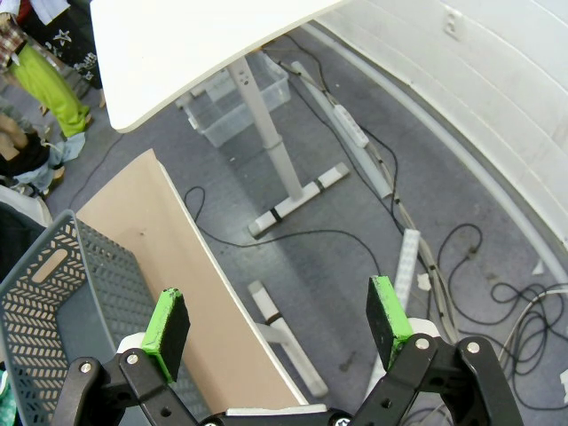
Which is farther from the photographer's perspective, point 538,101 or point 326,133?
point 326,133

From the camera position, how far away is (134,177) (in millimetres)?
489

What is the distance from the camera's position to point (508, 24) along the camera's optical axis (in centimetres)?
64.7

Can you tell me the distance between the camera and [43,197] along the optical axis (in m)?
1.93

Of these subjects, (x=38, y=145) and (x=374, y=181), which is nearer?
(x=374, y=181)

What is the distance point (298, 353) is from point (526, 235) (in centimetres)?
105.6

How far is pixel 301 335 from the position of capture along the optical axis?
3.937 ft

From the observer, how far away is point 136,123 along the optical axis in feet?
1.83

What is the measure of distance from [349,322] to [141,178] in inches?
37.50

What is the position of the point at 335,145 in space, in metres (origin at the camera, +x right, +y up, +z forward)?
(0.236, 0.352, 1.468)

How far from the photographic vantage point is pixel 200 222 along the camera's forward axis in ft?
4.93

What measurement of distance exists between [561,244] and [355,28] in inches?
55.98

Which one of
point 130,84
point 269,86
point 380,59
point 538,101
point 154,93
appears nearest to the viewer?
point 154,93

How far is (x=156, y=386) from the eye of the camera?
0.08 meters

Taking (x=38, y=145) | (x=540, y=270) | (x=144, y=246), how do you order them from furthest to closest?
(x=38, y=145)
(x=540, y=270)
(x=144, y=246)

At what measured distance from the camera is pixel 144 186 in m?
0.47

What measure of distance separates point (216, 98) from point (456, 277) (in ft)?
5.03

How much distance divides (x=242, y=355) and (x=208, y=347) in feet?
0.15

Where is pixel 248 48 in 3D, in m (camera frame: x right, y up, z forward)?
(-0.070, 0.334, 0.561)

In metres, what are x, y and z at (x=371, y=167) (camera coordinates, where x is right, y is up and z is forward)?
(0.382, 0.238, 1.372)

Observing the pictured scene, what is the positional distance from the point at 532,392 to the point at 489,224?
73.0 centimetres

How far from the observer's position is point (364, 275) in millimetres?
1225

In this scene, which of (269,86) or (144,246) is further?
(269,86)
